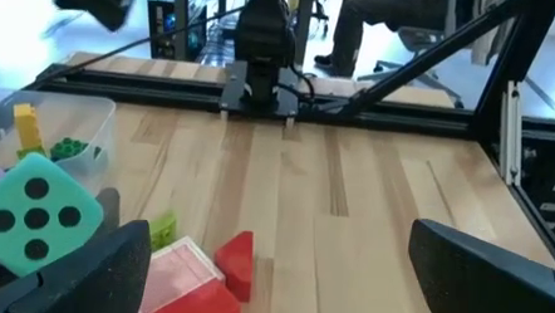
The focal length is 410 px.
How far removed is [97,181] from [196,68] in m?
0.37

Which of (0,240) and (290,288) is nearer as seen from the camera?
(0,240)

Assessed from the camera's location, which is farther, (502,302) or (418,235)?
(418,235)

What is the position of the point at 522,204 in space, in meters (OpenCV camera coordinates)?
(0.323, 0.063, 0.554)

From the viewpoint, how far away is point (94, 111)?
57.0 cm

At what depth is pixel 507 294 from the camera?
0.248 ft

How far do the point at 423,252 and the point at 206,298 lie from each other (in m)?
0.28

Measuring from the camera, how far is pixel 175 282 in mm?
369

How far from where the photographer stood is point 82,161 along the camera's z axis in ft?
1.36

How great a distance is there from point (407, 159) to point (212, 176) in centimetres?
28.9

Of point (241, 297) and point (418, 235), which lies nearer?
point (418, 235)

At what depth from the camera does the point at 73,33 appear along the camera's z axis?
10.403 feet

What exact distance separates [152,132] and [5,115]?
0.672 ft

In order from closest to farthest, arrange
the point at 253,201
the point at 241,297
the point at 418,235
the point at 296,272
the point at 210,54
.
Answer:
the point at 418,235 < the point at 241,297 < the point at 296,272 < the point at 253,201 < the point at 210,54

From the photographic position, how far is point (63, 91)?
2.149 ft

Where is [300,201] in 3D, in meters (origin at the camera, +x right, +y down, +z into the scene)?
(0.028, 0.057, 0.509)

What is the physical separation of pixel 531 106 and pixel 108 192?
10.075ft

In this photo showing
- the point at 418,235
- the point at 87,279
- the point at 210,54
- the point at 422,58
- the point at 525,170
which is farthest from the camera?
the point at 210,54

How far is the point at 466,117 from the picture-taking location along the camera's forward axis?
0.69 meters

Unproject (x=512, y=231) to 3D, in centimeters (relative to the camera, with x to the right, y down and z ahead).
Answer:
(28.4, 9.2, 50.7)

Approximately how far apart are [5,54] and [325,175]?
3.04m

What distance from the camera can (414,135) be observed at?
67.4 centimetres

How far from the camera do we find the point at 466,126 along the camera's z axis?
67.4cm
